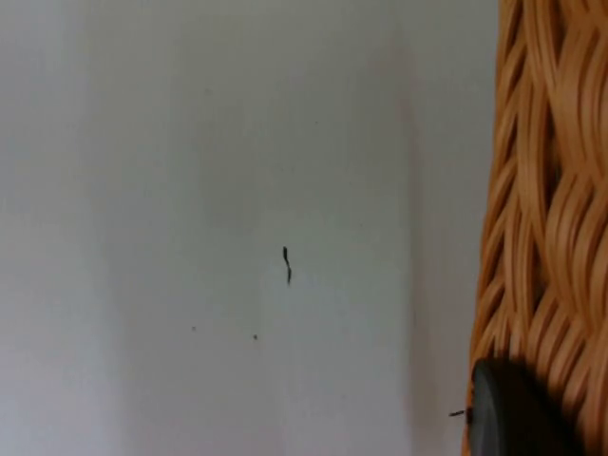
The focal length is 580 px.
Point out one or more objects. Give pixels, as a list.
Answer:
- wicker wall [541, 190]

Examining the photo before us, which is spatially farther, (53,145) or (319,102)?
(319,102)

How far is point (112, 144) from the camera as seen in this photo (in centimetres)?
17.9

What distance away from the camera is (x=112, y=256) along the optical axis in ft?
0.601

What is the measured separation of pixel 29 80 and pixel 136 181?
41 millimetres

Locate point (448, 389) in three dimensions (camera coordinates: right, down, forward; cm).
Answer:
(5.7, 6.1, 23.6)

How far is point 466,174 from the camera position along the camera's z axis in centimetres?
22.5

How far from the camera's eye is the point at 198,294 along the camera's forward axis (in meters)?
0.194

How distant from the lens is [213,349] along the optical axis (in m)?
0.198

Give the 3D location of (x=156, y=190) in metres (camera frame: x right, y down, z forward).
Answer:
(-0.048, -0.015, 0.185)

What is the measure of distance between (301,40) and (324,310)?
0.094 m

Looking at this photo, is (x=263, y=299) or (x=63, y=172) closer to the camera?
(x=63, y=172)

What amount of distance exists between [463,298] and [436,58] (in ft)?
0.305

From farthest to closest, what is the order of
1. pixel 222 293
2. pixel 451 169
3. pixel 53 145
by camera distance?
pixel 451 169 > pixel 222 293 > pixel 53 145

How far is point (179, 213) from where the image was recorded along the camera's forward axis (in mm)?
189

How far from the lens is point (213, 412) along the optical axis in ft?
0.660

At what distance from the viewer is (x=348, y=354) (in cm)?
21.7

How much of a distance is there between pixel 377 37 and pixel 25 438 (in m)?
0.174
